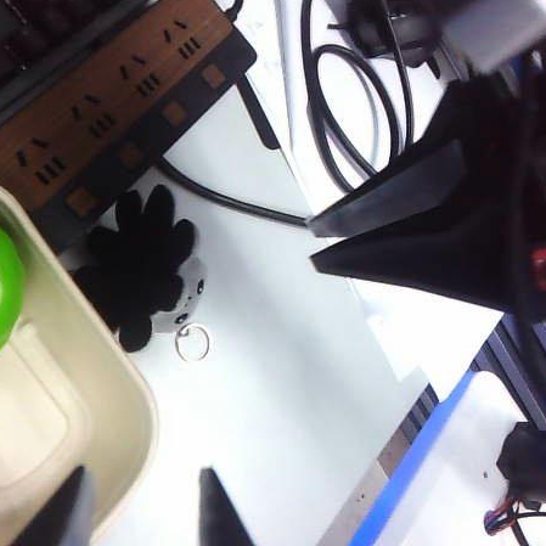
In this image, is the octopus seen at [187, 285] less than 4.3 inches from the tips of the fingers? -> no
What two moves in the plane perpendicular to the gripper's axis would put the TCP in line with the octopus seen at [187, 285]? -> 0.1 inches to the right and 3.2 inches down
